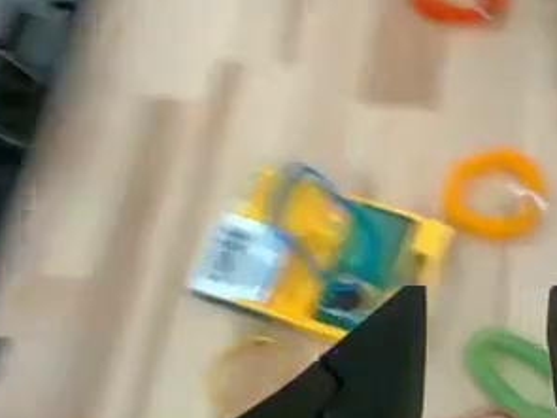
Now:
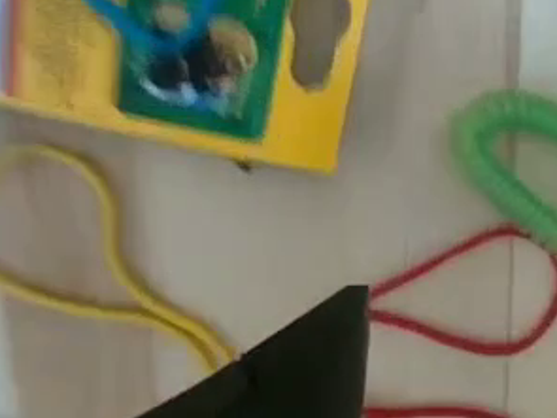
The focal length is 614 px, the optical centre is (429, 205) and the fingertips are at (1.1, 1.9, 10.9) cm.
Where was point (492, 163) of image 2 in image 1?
[489, 367]
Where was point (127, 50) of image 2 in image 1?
[320, 291]
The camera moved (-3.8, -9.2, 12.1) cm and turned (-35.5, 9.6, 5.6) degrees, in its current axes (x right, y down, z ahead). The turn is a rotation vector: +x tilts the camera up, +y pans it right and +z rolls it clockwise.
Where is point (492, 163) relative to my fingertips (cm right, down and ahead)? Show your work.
Same point in image 1: (489, 367)
Lens distortion: small
Corrected for the turn = (489, 367) rotated by (35.5, -9.6, -5.6) degrees = (379, -29)
Parallax in y = -29 - 163 = -192 px
Pixels from centre = -29 - 205 = -234 px
Depth = (focal length * move down - pixels from centre * move ahead) / parallax = (614 * (-9.2) - (-234) * 12.1) / (-192) = (-5648.8 - (-2831.4)) / (-192) = -2817.4 / (-192) = 14.7 cm
Right of the camera = (x - centre x) * depth / focal length = (492 - 429) * 14.7 / 614 = 1.5 cm
Down from the camera = (y - centre y) * depth / focal length = (163 - 205) * 14.7 / 614 = -1.0 cm
From the fingertips = (right, down, depth) - fingertips = (1.5, -1.0, 14.7) - (1.1, 1.9, 10.9) = (0.4, -2.9, 3.8) cm
Between the fingers? no
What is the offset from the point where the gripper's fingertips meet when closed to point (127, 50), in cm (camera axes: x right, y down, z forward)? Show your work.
Same point in image 1: (320, 291)
Lens distortion: small
Corrected for the turn = (320, 291) rotated by (35.5, -9.6, -5.6) degrees = (177, -102)
Parallax in y = -102 - 50 = -152 px
Pixels from centre = -102 - 205 = -307 px
Depth = (focal length * move down - pixels from centre * move ahead) / parallax = (614 * (-9.2) - (-307) * 12.1) / (-152) = (-5648.8 - (-3714.7)) / (-152) = -1934.1 / (-152) = 12.7 cm
Right of the camera = (x - centre x) * depth / focal length = (127 - 429) * 12.7 / 614 = -6.2 cm
Down from the camera = (y - centre y) * depth / focal length = (50 - 205) * 12.7 / 614 = -3.2 cm
From the fingertips = (right, down, depth) - fingertips = (-6.2, -3.2, 12.7) - (1.1, 1.9, 10.9) = (-7.3, -5.1, 1.8) cm
Between the fingers? no
